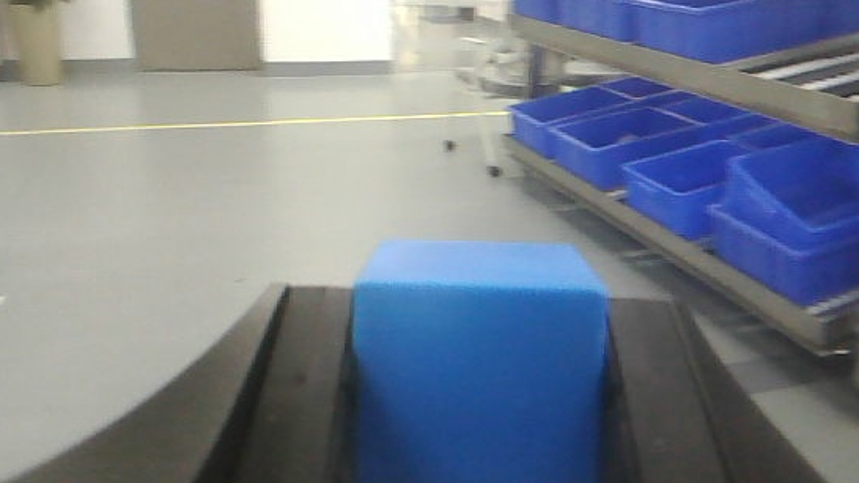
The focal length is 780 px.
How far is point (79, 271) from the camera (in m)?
2.405
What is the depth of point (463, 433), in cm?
10.2
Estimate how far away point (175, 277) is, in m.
2.372
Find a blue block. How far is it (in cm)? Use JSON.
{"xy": [482, 334], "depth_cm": 9.9}
